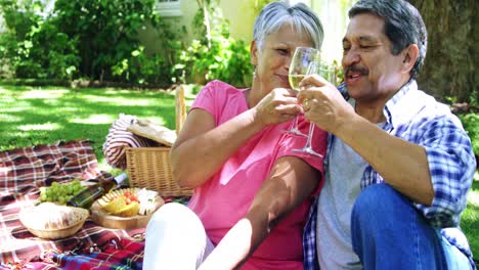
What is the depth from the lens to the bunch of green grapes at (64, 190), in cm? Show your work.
Edge pixels: (39, 193), (84, 188)
Actual span across the view: about 33.1 cm
Apparent span = sqrt((84 - 39)^2 + (193 - 188)^2) = 45 px
Focal length: about 510 px
Depth = focal length * actual span / apparent span = 510 * 33.1 / 45 = 375.1 cm
